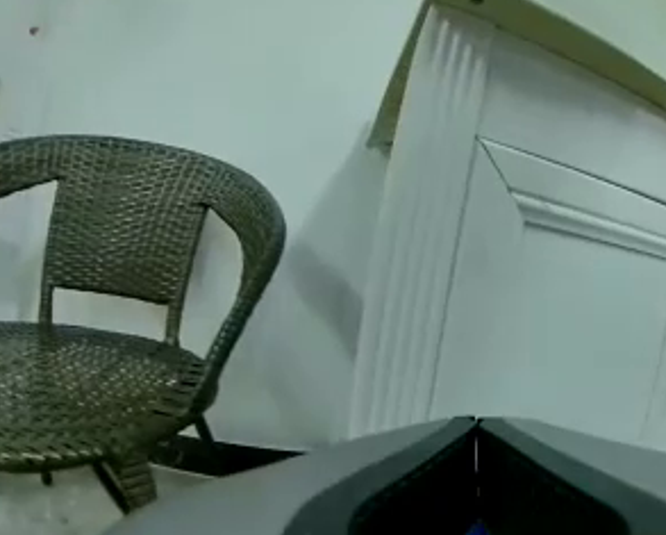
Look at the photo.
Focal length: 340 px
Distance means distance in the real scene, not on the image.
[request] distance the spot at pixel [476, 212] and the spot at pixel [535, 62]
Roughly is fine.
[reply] Around 5 in
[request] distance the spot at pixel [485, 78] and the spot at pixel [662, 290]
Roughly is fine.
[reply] Around 10 in
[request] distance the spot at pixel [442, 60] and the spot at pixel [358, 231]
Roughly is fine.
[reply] Around 21 in
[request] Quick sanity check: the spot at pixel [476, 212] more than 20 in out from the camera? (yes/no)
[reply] No
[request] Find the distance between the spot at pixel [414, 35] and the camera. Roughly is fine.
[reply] Around 10 in
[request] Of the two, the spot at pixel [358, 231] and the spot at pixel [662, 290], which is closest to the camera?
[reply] The spot at pixel [662, 290]
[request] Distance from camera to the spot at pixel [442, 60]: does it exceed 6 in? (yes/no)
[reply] Yes
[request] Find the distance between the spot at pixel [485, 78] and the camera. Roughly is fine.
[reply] Around 8 in
